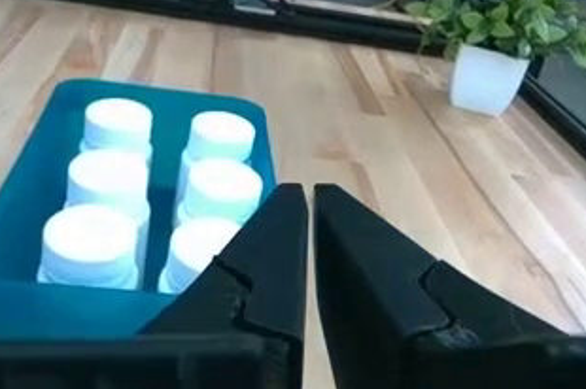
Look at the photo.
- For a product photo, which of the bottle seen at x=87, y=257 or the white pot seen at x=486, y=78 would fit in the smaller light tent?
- the bottle
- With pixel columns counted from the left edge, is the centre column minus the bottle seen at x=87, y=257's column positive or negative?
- positive
